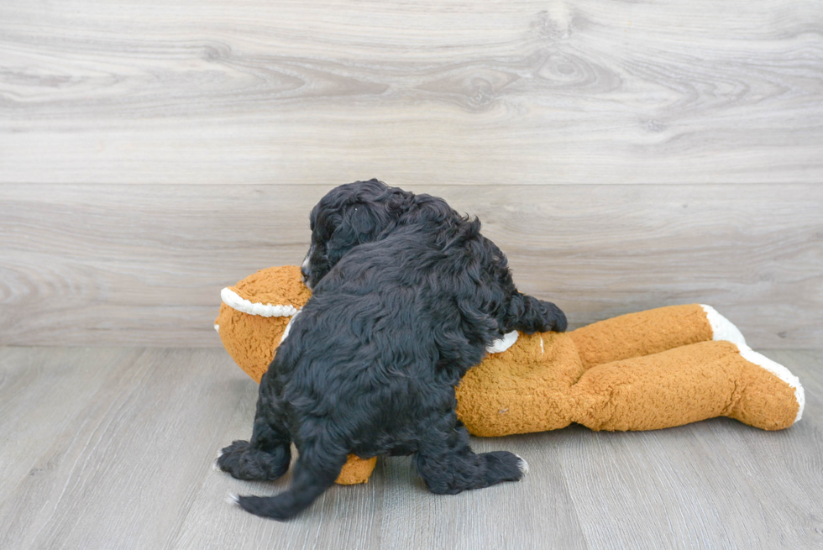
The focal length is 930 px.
The span of the plush toy at (563, 367) along its longest direction is 0.580 m.
Seen from the camera, the plush toy at (563, 367) lies at a depth of 0.916 m.
